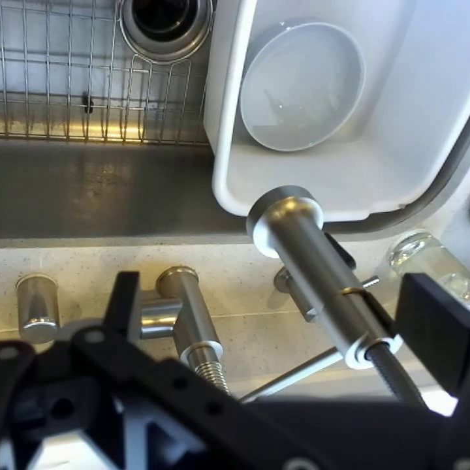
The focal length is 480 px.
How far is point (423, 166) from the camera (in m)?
0.63
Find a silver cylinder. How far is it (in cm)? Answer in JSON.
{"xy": [36, 288], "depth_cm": 52.0}
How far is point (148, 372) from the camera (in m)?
0.10
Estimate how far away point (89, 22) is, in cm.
60.7
